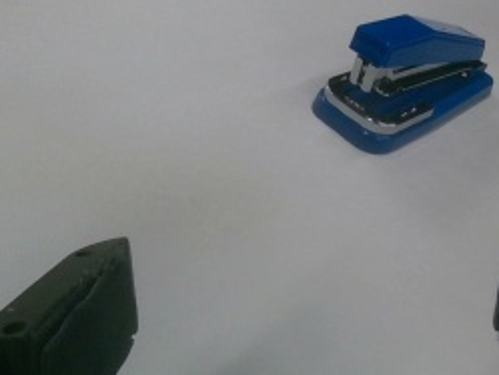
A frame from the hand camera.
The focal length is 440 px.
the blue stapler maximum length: 10 centimetres
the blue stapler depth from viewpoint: 25 centimetres
